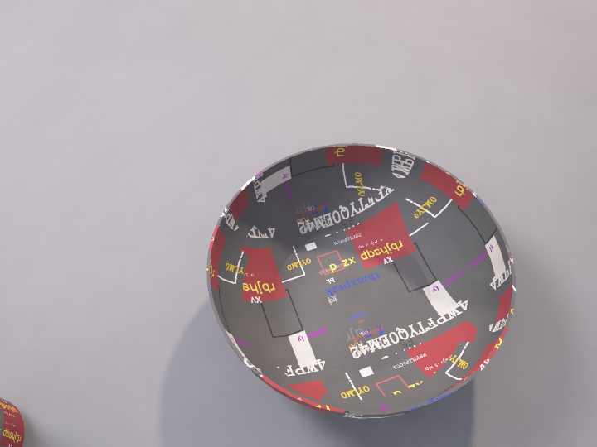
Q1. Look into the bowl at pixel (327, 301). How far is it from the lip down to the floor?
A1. roughly 5 centimetres

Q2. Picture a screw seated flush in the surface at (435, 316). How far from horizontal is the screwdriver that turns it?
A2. roughly 55°

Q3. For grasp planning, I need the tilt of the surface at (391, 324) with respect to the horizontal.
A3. roughly 0°

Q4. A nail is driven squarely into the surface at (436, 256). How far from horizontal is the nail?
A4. roughly 51°

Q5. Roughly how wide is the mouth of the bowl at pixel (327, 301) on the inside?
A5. roughly 17 centimetres

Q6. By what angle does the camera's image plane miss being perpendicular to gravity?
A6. roughly 34°

